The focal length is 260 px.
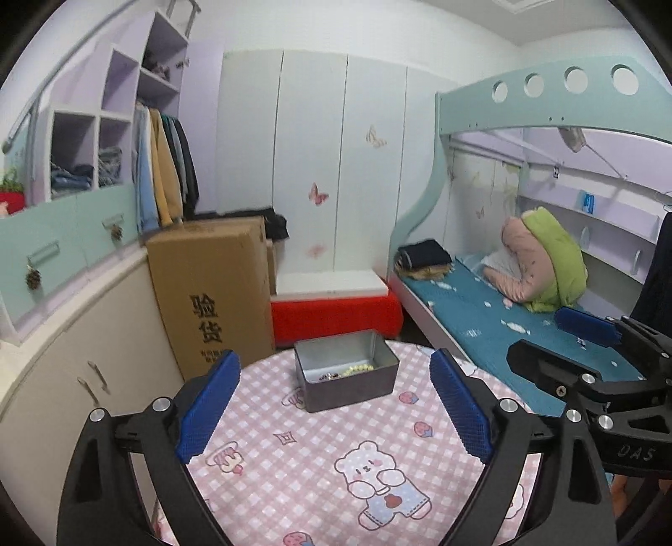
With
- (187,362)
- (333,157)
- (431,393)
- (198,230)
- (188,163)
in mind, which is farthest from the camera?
(333,157)

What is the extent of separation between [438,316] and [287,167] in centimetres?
119.1

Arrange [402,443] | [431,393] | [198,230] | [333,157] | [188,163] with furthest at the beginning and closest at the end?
[333,157] > [188,163] > [198,230] > [431,393] > [402,443]

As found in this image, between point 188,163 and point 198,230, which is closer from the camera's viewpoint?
point 198,230

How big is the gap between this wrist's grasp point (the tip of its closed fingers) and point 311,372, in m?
0.33

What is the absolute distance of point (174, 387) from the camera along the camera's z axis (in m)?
0.96

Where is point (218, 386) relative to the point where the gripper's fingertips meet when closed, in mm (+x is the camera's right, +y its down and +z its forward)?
(-49, 8, -38)

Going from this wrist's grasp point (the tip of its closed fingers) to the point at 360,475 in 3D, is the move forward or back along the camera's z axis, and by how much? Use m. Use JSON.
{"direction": "forward", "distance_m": 0.128}

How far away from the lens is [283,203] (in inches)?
60.04

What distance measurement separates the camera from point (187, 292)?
881 mm

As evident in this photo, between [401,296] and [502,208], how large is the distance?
3.868 ft

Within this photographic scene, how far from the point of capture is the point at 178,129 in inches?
40.36

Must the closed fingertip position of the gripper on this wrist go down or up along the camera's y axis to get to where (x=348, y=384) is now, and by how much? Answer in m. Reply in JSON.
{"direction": "down", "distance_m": 0.112}

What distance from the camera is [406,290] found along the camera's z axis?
1528 millimetres

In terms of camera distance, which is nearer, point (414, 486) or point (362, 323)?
point (414, 486)

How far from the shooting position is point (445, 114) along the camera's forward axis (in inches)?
52.05

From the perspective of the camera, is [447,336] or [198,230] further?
[447,336]

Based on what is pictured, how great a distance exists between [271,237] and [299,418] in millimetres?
1140

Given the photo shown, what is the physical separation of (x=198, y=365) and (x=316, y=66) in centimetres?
179.5

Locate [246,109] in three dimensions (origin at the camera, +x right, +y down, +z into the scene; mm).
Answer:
(-547, -1033, 1238)

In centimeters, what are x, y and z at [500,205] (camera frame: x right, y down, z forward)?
(132.3, -62.3, 174.9)

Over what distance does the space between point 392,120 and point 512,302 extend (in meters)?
1.35

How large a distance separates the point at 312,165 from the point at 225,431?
1476mm

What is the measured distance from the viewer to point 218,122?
1.23 meters

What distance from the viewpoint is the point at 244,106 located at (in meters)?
1.23

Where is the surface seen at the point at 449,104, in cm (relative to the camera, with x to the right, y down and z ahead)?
(70.2, -110.9, 123.9)

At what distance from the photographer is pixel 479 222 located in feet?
5.85
